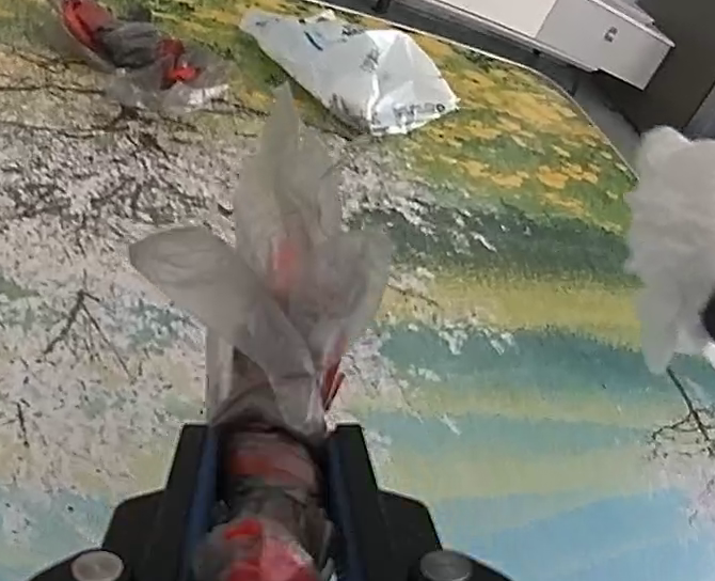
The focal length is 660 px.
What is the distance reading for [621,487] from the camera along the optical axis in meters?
0.24

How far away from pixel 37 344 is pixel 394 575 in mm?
135

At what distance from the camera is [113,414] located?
0.17 m

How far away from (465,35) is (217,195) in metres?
2.02

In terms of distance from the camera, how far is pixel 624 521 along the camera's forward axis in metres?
0.23

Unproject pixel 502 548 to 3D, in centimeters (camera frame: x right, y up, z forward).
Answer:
(4.8, -8.2, 19.6)

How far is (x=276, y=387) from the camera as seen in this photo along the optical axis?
12.2 centimetres

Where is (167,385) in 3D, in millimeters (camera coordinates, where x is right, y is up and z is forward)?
(-55, -28, 185)

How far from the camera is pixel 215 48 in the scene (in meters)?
0.34

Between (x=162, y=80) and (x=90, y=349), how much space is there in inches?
5.49

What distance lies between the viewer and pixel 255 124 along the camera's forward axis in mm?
303

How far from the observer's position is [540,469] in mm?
228

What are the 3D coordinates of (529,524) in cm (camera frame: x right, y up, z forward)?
(6.0, -7.9, 20.9)

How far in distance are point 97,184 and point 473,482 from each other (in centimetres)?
17.2

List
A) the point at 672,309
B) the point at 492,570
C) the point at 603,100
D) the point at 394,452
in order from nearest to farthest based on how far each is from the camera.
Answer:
the point at 492,570, the point at 672,309, the point at 394,452, the point at 603,100

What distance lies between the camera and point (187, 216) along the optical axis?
238mm

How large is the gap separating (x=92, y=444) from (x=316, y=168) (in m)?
0.10

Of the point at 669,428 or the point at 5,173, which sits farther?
the point at 669,428

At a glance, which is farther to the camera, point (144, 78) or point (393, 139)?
point (393, 139)

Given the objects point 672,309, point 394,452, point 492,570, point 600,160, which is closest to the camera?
point 492,570

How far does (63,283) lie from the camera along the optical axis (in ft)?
0.63

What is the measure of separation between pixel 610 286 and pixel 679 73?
2232mm
